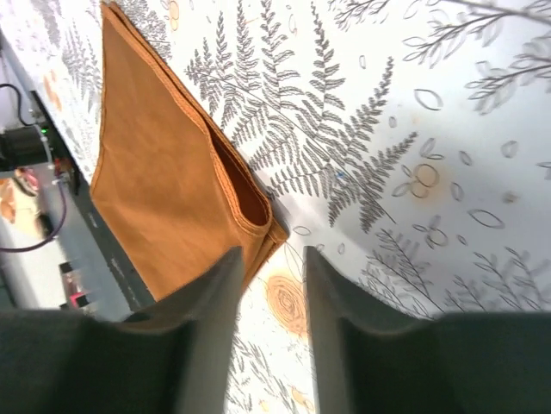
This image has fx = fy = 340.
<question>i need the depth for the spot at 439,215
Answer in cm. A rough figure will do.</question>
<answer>It's 13 cm away.</answer>
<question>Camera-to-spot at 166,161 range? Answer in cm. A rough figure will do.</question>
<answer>Maybe 27 cm.</answer>
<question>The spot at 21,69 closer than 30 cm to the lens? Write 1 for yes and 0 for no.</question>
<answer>0</answer>
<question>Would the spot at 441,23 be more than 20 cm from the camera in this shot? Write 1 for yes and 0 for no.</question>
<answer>0</answer>
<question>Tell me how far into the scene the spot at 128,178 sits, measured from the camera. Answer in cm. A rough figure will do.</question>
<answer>The camera is 34 cm from the spot at 128,178.</answer>
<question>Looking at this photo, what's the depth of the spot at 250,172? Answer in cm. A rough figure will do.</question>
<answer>Looks like 20 cm.</answer>
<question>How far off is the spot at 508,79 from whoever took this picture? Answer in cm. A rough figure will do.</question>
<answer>Somewhere near 10 cm.</answer>
